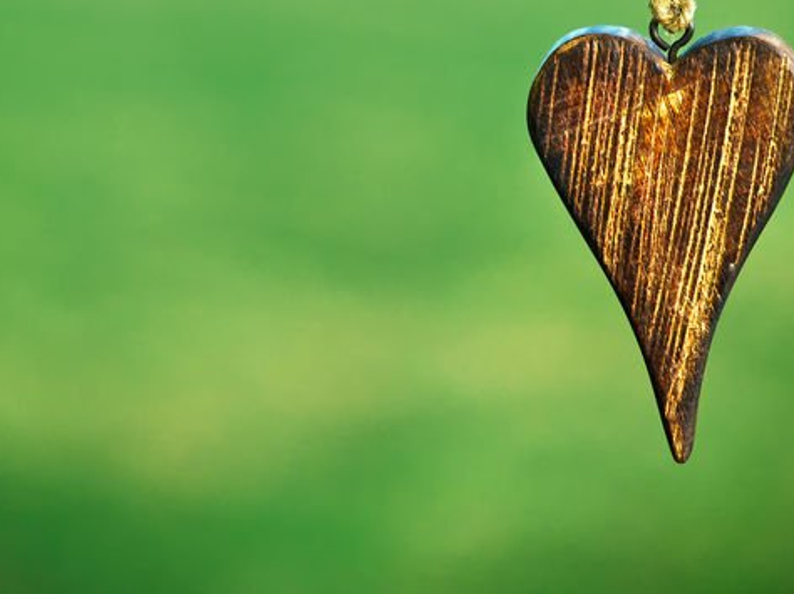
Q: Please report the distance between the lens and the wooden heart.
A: 644 mm
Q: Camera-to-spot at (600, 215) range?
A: 649 mm
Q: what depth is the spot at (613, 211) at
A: 647 mm
